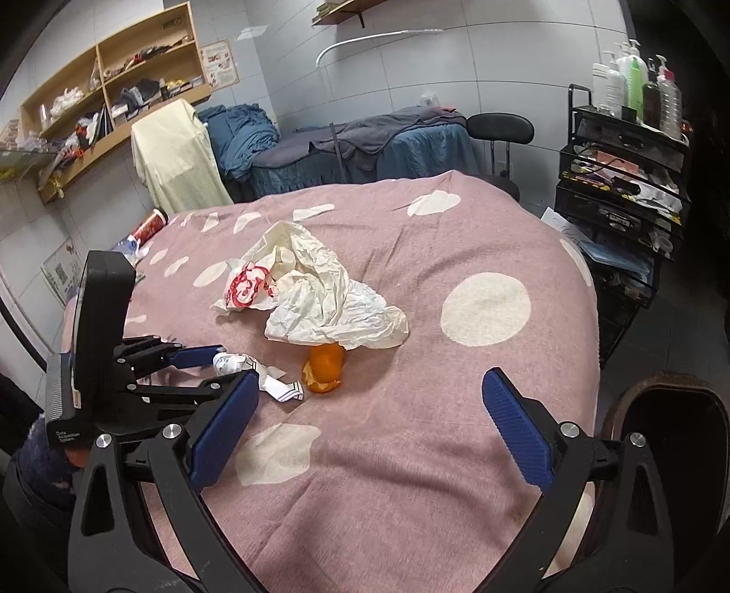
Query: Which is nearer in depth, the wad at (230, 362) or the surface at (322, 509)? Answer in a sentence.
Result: Of the two, the wad at (230, 362) and the surface at (322, 509), the one nearest the camera is the surface at (322, 509).
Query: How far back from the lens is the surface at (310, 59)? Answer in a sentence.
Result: Along the camera's viewing axis, the surface at (310, 59) is 160.7 cm out.
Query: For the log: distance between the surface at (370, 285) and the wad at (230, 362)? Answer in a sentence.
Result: The Euclidean distance from the surface at (370, 285) to the wad at (230, 362) measures 14.8 cm.
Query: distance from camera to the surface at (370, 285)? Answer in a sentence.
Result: The range from the camera to the surface at (370, 285) is 27.3 cm.
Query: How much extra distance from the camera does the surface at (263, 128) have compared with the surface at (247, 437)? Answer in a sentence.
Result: The difference in camera distance, the surface at (263, 128) minus the surface at (247, 437), is 159.6 cm.
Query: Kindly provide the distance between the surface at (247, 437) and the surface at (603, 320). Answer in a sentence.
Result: The 3D distance between the surface at (247, 437) and the surface at (603, 320) comes to 97.7 cm.
